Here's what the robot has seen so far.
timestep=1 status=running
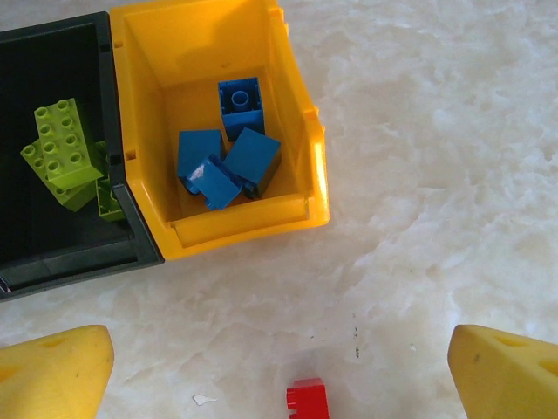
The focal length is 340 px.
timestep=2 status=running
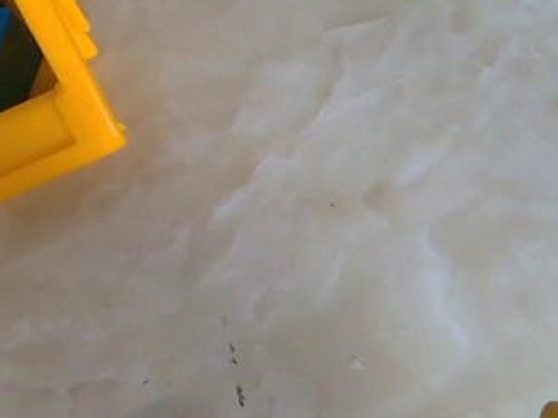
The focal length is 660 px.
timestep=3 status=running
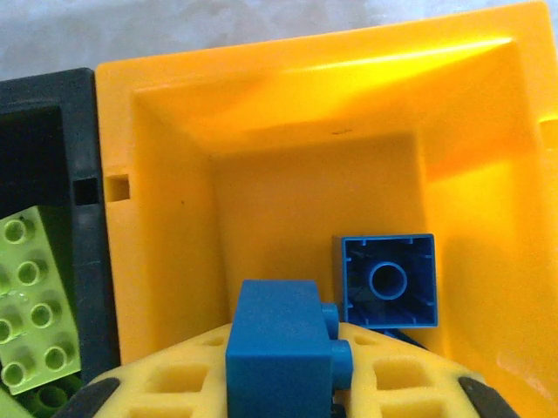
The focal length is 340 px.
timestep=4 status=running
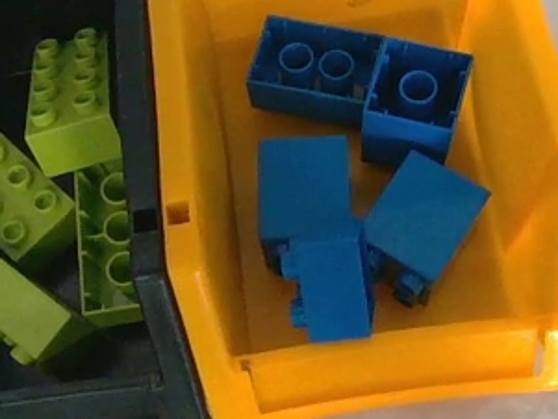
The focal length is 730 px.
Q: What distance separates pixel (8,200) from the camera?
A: 280 millimetres
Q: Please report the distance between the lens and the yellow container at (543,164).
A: 217 millimetres
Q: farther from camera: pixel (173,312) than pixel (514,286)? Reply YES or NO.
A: NO
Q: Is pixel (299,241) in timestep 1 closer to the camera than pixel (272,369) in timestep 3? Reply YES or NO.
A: NO
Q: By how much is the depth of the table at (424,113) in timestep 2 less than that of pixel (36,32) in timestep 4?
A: 57 millimetres
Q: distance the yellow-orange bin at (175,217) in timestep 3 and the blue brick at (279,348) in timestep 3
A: 64 millimetres
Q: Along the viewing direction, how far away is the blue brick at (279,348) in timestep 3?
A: 63 millimetres
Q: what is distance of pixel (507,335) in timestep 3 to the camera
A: 105 millimetres
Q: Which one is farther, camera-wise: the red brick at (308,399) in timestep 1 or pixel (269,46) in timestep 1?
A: Pixel (269,46) in timestep 1
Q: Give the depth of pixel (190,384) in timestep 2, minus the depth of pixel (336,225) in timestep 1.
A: -47 millimetres
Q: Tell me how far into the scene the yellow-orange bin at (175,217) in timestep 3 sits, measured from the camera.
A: 111 millimetres
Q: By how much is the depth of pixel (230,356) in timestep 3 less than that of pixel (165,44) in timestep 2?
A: 202 millimetres
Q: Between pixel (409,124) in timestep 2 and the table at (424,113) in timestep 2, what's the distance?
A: 7 millimetres
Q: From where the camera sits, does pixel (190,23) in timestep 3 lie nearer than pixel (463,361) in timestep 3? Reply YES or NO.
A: NO
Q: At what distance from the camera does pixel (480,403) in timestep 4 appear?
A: 254 millimetres
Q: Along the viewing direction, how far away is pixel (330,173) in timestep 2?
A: 242 millimetres
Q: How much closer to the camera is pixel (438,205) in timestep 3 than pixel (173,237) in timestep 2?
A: 96 millimetres
